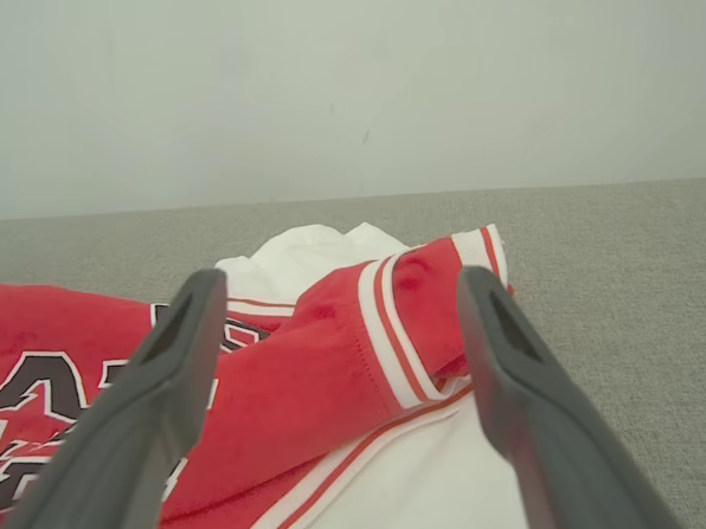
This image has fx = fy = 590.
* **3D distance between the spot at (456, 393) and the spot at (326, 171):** 42.4 cm
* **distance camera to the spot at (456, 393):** 24.3 cm
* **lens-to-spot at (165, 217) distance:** 47.5 cm
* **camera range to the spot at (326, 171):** 63.1 cm
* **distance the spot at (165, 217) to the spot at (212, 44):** 21.1 cm
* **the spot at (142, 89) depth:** 61.5 cm
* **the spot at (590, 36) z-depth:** 51.5 cm
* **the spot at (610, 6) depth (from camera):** 49.9 cm
